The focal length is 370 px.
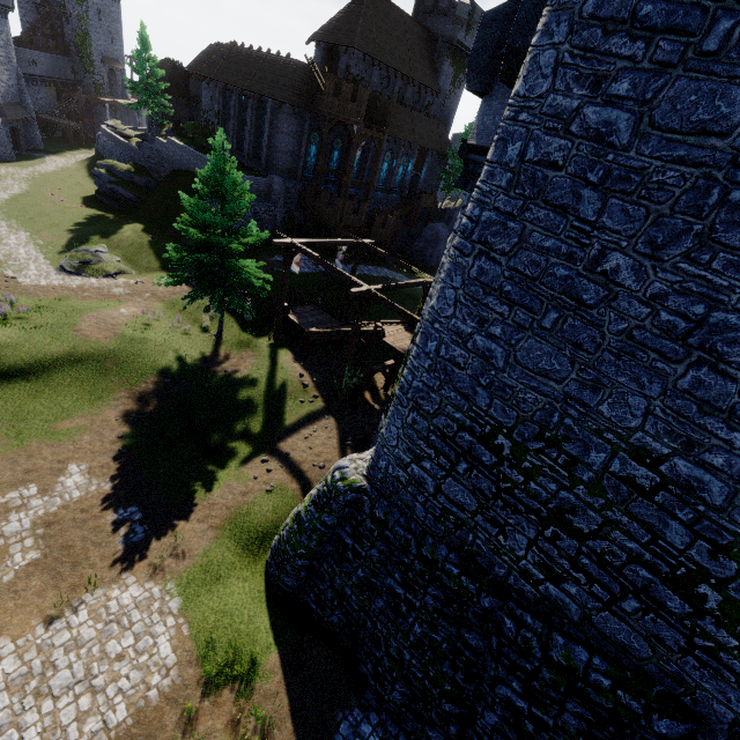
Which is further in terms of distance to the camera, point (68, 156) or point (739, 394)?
point (68, 156)

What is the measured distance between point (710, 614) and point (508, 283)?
587cm

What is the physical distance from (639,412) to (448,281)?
3802 mm

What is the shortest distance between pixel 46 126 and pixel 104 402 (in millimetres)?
63038

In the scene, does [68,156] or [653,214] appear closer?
[653,214]

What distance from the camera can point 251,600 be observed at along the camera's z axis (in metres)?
11.8

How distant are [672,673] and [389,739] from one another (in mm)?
7216

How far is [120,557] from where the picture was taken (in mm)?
11898

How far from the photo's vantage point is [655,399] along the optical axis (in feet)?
17.5

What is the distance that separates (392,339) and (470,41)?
155 feet

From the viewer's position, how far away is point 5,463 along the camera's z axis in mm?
13875

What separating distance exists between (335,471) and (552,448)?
19.4 ft

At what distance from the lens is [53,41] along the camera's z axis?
5359 cm

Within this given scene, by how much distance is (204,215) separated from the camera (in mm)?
17297

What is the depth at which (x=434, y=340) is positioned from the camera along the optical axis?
7602 mm

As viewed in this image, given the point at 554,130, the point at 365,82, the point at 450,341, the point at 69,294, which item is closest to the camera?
the point at 554,130

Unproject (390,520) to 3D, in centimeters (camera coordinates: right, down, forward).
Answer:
(52, 389, 953)

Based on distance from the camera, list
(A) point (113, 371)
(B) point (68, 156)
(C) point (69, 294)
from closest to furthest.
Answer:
(A) point (113, 371) → (C) point (69, 294) → (B) point (68, 156)

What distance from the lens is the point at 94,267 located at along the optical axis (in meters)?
27.0

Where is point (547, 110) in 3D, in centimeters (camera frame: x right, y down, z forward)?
(257, -375, 535)

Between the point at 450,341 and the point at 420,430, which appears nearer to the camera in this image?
the point at 450,341

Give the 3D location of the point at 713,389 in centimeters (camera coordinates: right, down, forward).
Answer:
(454, 25, 488)

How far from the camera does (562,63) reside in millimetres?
5098
